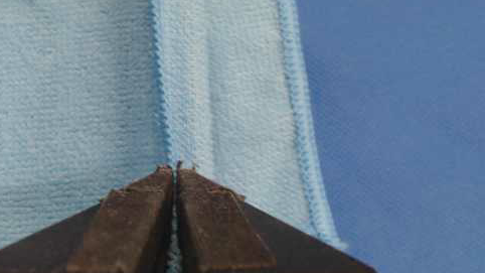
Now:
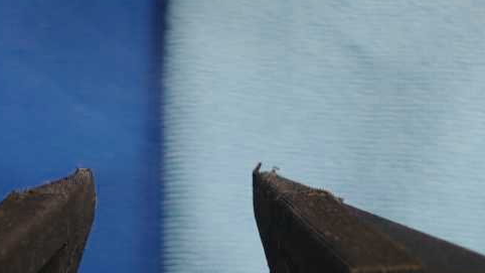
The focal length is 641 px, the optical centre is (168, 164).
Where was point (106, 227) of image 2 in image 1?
out of view
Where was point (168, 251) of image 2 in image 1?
out of view
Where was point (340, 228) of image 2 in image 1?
on the gripper
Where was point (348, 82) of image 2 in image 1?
[23, 41]
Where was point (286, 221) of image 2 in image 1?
on the gripper
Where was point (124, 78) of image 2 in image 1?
out of view
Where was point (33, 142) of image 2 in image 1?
out of view
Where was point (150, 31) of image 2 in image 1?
out of view
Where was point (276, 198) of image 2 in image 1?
on the gripper
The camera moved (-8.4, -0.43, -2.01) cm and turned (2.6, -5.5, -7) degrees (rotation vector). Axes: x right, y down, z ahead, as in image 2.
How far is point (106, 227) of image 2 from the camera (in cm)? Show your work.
Match in image 1: out of view, so can't triangulate
Depth: about 22.1 cm
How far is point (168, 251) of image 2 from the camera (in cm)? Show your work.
Match in image 1: out of view, so can't triangulate
Depth: about 21.4 cm
